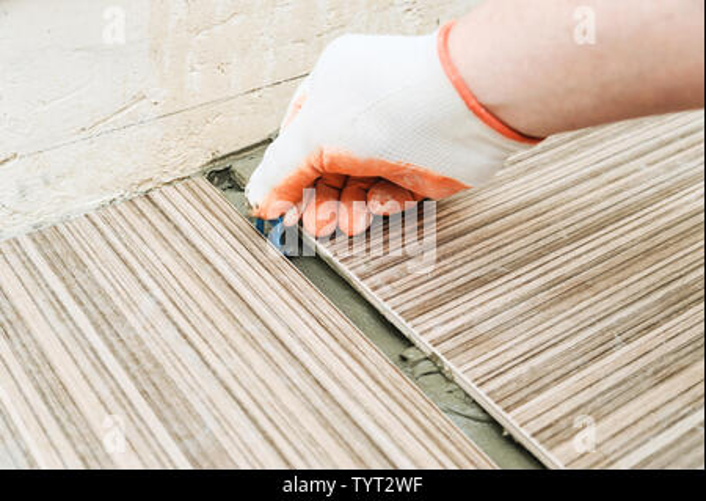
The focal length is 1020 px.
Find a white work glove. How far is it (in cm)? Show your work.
Pixel: (377, 134)
Opposite edges: (245, 190), (471, 96)
Size in the image = √((471 - 245)² + (190 - 96)²) = 245 px
True size ≈ 14.4 cm
Depth = focal length · true size / size in the image = 1020 · 14.4 / 245 = 60.0 cm
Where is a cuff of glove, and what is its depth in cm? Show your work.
Pixel: (471, 96)
Opposite edges: (438, 35), (524, 143)
Size in the image = √((524 - 438)² + (143 - 35)²) = 138 px
True size ≈ 7.8 cm
Depth = focal length · true size / size in the image = 1020 · 7.8 / 138 = 57.7 cm
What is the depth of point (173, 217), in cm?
66.9
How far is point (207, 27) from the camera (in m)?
0.661
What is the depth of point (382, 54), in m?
0.601
